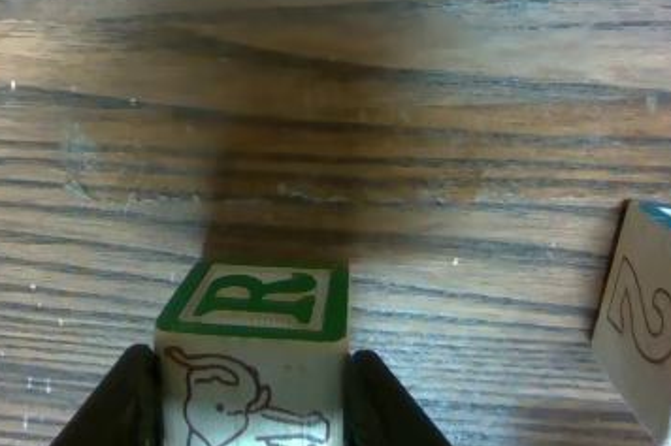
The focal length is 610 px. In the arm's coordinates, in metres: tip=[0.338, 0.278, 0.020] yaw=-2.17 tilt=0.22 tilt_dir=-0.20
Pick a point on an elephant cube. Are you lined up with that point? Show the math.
Elephant cube: pixel (253, 318)
Spot straight below the gripper: (270, 381)
Gap right in the picture: about -0.002 m
Gap up in the picture: about 0.011 m
Picture right, in the arm's axes = (cos(yaw), sin(yaw)) = (cos(-2.17), sin(-2.17)) = (-0.564, -0.826)
Picture up, in the arm's axes = (-sin(yaw), cos(yaw)) = (0.826, -0.564)
Move = gap right * picture right + gap up * picture up = -0.002 * (-0.564, -0.826) + 0.011 * (0.826, -0.564) = (0.010, -0.005) m
Target = tip + move = (0.338, 0.278) + (0.010, -0.005) = (0.348, 0.273) m
Distance to move = sqrt(0.010^2 + (-0.005)^2) = 0.011 m
Lined up (within 0.02 m)? 0.011 < 0.02, so yes
